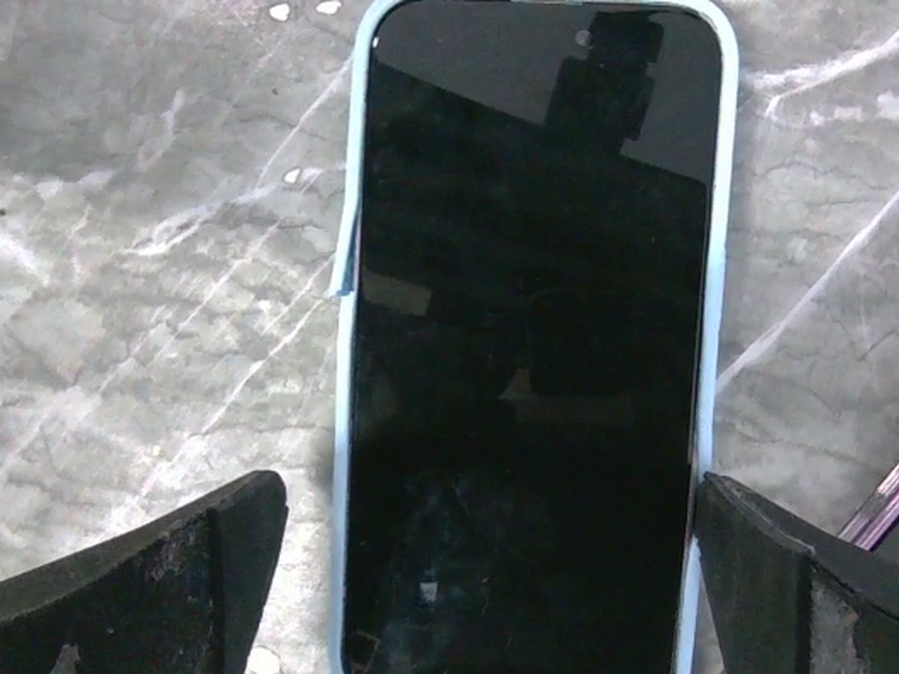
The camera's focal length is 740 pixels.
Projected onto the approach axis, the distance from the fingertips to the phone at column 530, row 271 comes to 3.7 cm.
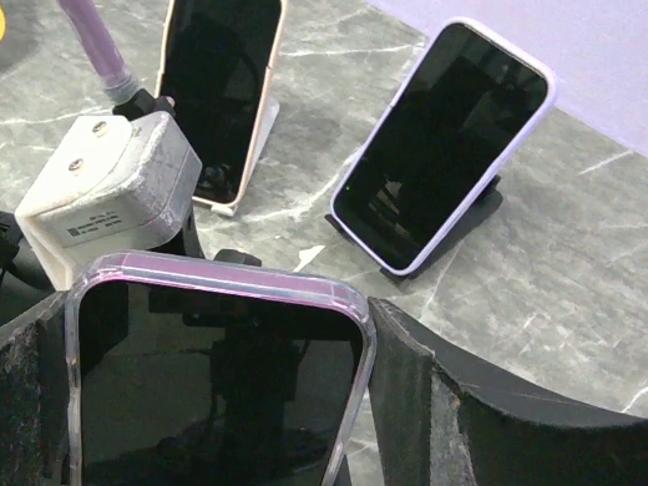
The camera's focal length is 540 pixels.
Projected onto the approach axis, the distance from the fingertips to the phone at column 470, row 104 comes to 17.2 cm.
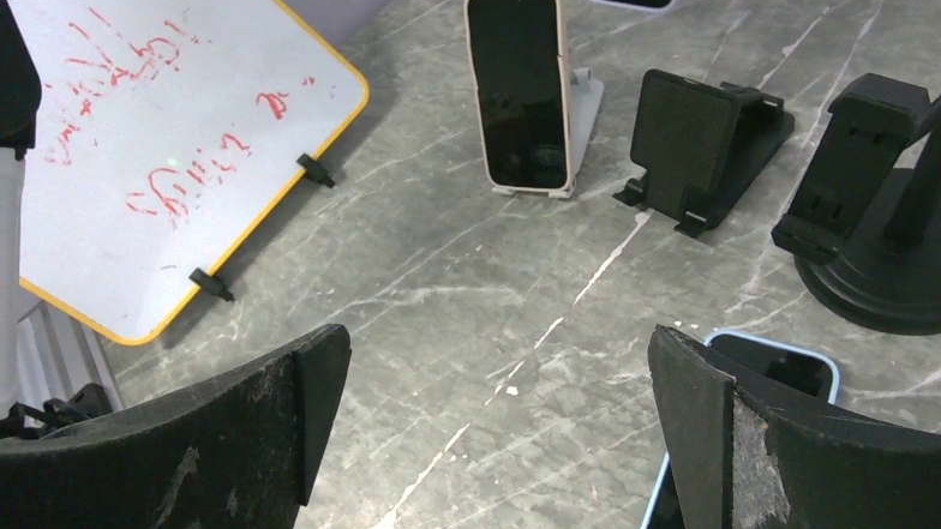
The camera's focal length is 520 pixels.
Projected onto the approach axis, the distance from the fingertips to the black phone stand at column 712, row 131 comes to 19.3 cm.
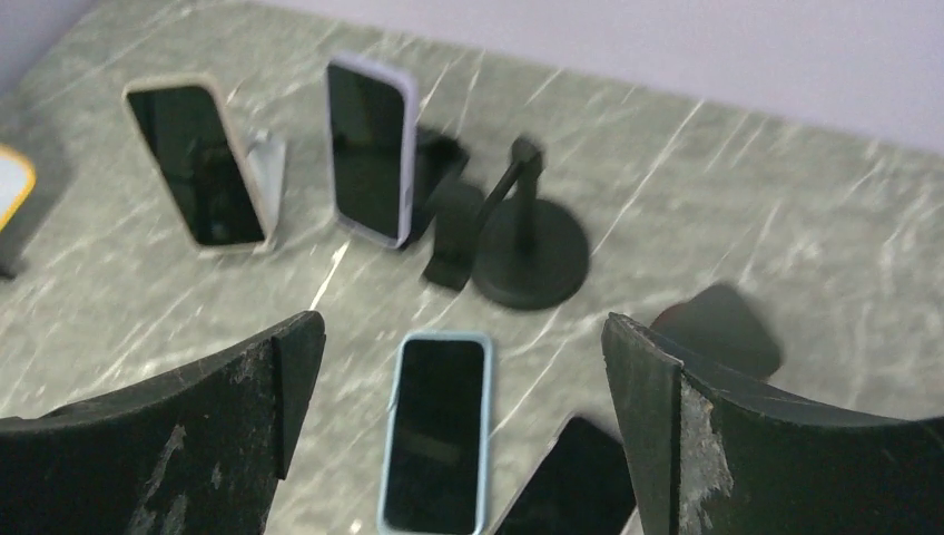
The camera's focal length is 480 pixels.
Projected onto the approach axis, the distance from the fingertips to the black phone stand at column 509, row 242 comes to 20.6 cm.
